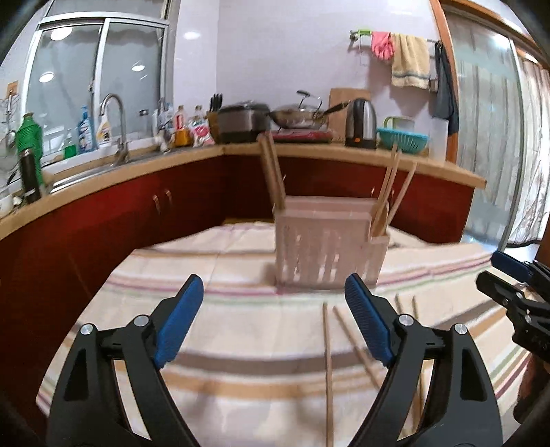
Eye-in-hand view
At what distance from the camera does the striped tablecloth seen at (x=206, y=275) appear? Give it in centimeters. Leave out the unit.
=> 38.4
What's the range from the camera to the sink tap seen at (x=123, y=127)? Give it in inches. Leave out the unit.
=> 32.6
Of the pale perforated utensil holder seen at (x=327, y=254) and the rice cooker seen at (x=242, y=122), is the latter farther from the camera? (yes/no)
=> Yes.
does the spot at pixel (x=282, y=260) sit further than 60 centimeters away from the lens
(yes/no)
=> No.
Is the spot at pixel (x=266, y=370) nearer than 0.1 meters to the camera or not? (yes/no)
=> No.
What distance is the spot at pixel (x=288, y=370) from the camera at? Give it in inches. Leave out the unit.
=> 8.4
